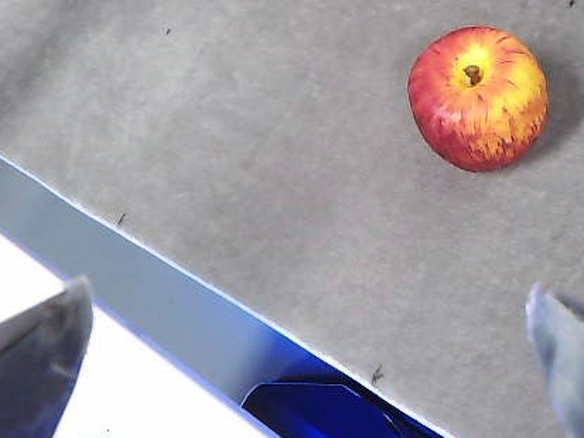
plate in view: No.
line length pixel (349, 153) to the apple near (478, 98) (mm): 111
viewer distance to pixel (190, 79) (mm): 479
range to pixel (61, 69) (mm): 542
